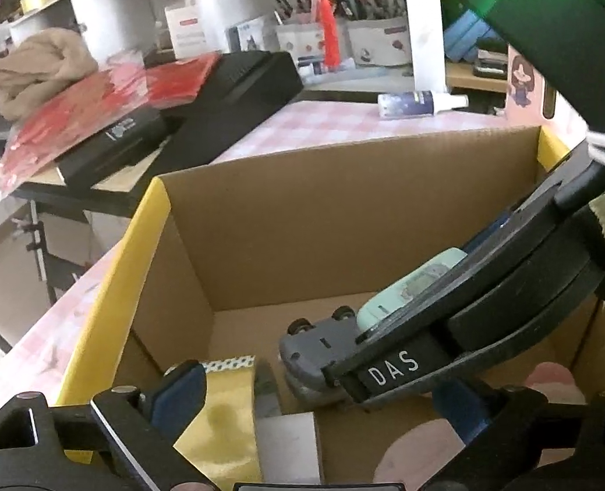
Range to the tape roll at pixel (225, 417)? 157 millimetres
What's farther from the viewpoint: pixel (223, 207) or pixel (18, 47)? pixel (18, 47)
Can you tell how far pixel (34, 343) is from the camera? 323 millimetres
Tell me the distance between the camera and pixel (535, 411). 81 millimetres
